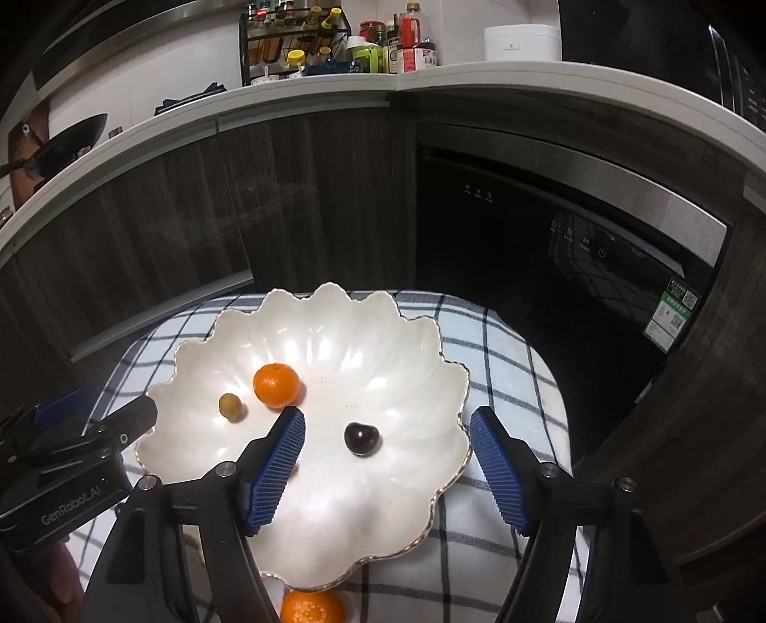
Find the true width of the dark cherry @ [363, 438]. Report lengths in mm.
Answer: 29 mm
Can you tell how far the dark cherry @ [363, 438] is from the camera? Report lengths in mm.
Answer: 226 mm
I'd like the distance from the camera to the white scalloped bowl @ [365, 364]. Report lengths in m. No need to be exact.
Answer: 0.30 m
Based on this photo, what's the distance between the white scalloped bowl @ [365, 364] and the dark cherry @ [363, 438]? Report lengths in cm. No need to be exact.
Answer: 9 cm
